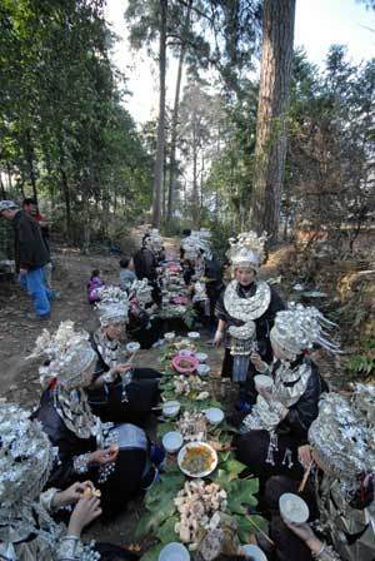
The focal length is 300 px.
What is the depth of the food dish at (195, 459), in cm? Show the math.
Edge pixels: (176, 459), (218, 459)
Physical span ≈ 28.3 cm
Span in the image = 218 − 176 = 42 px
Depth = focal length × physical span / span in the image = 300 × 28.3 / 42 = 202.1 cm
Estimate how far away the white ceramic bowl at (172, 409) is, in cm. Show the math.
Edge pixels: (161, 409), (180, 409)
Physical span ≈ 15.8 cm
Span in the image = 180 − 161 = 19 px
Depth = focal length × physical span / span in the image = 300 × 15.8 / 19 = 249.5 cm
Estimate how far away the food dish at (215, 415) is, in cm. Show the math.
Edge pixels: (204, 416), (224, 416)
Physical span ≈ 15.7 cm
Span in the image = 224 − 204 = 20 px
Depth = focal length × physical span / span in the image = 300 × 15.7 / 20 = 235.5 cm
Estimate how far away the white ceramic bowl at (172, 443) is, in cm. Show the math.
Edge pixels: (172, 430), (172, 453)
Physical span ≈ 16.6 cm
Span in the image = 453 − 430 = 23 px
Depth = focal length × physical span / span in the image = 300 × 16.6 / 23 = 216.5 cm
